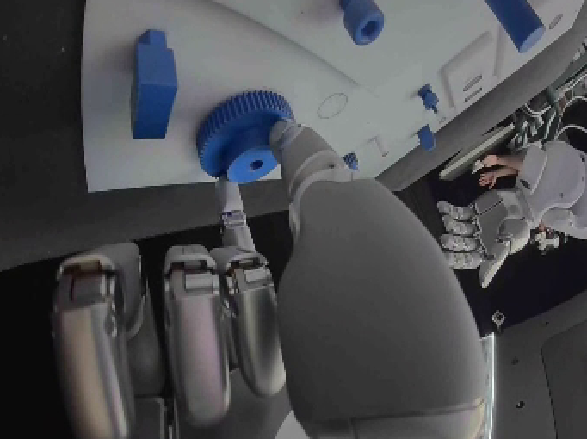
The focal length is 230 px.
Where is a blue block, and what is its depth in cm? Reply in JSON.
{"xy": [150, 81], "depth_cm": 5.7}
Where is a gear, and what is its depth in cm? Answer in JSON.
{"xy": [241, 133], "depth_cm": 12.1}
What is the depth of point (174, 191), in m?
0.164
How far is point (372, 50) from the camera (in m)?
0.101
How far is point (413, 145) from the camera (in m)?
0.326
